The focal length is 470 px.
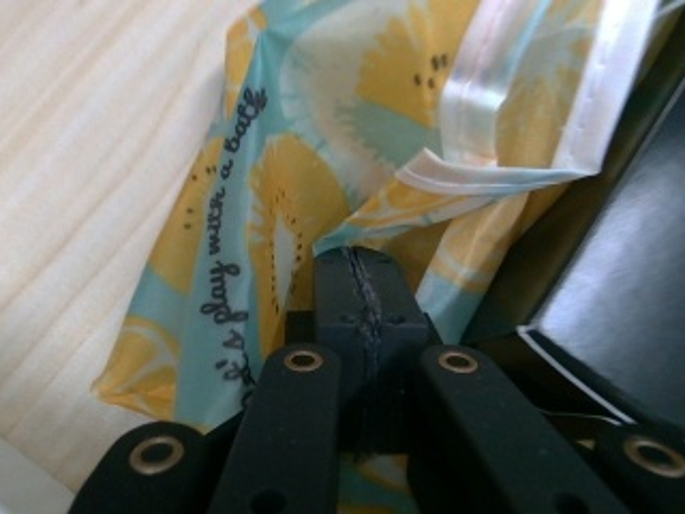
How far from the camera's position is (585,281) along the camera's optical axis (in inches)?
3.73

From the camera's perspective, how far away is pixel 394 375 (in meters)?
0.080

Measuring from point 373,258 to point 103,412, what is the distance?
83mm

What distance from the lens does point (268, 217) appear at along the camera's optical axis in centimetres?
10.3

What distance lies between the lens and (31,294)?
12.9cm

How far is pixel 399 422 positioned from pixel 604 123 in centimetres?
7.7

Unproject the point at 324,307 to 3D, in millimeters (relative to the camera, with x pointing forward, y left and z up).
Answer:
(84, 3, -9)

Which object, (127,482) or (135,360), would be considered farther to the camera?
(135,360)

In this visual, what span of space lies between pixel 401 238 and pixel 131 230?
81 millimetres

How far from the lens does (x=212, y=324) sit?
0.295 feet

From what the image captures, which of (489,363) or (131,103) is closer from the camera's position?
(489,363)

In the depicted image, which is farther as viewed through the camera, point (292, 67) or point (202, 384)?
point (292, 67)

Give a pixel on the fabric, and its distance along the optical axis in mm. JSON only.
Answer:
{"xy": [285, 161], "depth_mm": 110}

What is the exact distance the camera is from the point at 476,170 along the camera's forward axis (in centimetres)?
8.9

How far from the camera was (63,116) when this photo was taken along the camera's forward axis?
0.145m

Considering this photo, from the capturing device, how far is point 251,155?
101 mm

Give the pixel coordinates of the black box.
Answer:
[656,290]

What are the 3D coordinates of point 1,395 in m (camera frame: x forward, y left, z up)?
(0.120, 0.094, -0.038)
